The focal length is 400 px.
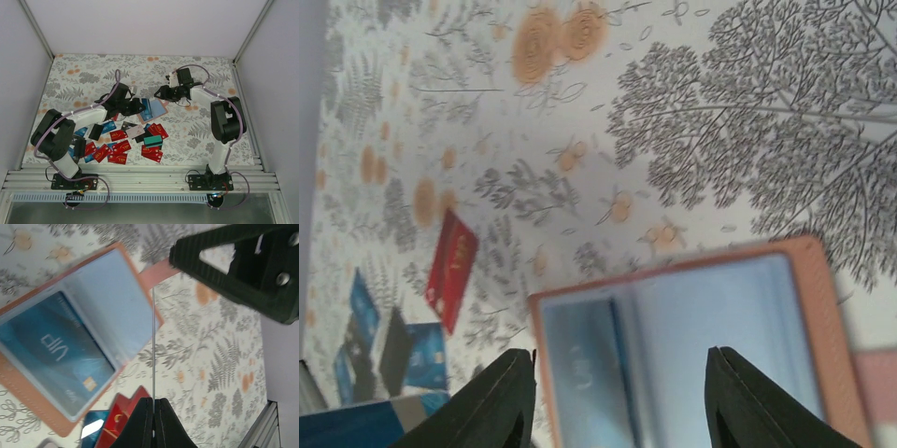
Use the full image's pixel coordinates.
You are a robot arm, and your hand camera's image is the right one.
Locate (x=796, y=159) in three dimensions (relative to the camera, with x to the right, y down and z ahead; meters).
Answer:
(0.071, -0.023, 0.139)

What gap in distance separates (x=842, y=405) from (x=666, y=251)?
0.280 ft

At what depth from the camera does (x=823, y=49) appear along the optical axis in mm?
133

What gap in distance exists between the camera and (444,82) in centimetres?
32.1

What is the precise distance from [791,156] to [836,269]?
4.2 cm

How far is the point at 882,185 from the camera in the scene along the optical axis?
12.1 centimetres

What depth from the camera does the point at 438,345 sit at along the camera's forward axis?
1.057ft

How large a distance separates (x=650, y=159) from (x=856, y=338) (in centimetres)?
10.7

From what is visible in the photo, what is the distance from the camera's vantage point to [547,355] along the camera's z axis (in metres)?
0.214

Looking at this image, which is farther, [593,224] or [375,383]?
[375,383]

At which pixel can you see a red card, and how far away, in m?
(450, 266), 0.311 m

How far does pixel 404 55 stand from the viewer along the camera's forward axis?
374mm

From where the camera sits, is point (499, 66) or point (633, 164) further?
point (499, 66)

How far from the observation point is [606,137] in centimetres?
20.1

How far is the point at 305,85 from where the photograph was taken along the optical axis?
57.5cm

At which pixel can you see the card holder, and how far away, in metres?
(703, 336), 0.157 metres

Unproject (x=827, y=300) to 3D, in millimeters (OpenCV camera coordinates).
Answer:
(77, 26, 130)

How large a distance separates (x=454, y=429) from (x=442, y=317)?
0.282 meters

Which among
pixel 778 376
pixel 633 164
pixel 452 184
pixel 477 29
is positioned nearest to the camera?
pixel 778 376
